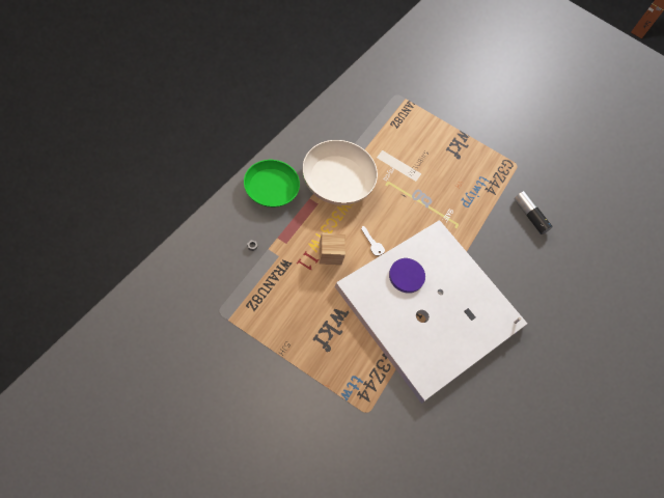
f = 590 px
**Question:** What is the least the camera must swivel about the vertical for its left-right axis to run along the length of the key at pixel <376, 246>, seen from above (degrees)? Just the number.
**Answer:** 61

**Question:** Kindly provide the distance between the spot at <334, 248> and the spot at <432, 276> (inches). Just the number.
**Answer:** 5.7

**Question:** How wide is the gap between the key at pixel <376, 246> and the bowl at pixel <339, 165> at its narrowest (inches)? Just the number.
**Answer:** 1.4

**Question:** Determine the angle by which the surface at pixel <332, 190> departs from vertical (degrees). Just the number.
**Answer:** 90

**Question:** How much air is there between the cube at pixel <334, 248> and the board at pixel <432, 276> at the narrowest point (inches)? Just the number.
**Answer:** 0.9

